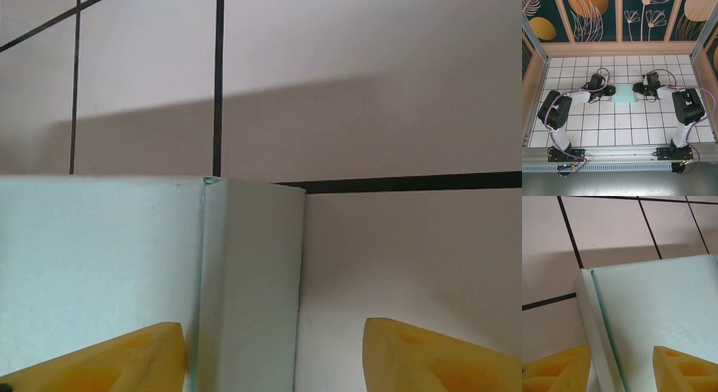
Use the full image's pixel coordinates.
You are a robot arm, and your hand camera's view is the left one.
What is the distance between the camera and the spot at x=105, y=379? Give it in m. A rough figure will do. 0.07 m
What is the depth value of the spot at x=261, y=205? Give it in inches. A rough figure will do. 4 in
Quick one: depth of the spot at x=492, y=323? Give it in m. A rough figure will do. 0.10 m
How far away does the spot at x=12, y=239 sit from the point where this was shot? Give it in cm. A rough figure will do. 15 cm
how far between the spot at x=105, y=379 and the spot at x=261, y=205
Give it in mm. 50 mm
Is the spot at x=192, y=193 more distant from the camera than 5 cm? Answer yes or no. yes
